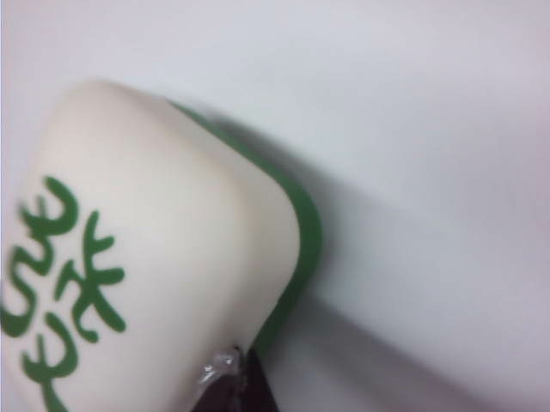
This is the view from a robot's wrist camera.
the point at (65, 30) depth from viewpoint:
19.2cm
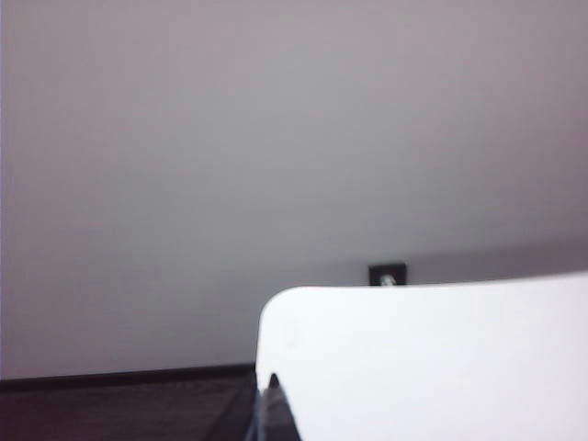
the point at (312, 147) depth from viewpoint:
76.3cm
